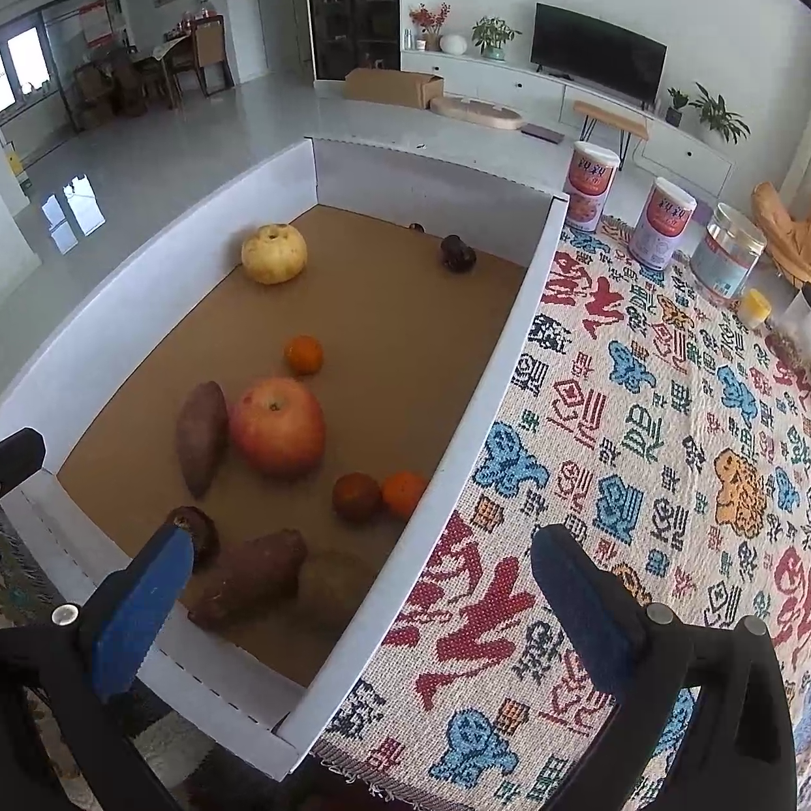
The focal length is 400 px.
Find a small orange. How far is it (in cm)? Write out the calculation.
Location: (303, 355)
Opposite edges: (283, 355), (323, 355)
Size in pixels = 323 - 283 = 40 px
True size: about 3.3 cm
Distance = focal length * true size / size in pixels = 400 * 3.3 / 40 = 33.0 cm
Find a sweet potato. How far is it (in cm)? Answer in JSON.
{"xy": [202, 436], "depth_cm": 26.7}
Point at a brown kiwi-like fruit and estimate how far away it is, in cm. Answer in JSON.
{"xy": [333, 586], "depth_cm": 20.4}
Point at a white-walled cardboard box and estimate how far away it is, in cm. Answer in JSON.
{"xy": [490, 381], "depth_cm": 20.5}
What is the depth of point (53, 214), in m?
1.766
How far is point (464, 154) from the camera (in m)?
1.683
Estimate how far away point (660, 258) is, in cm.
38.6
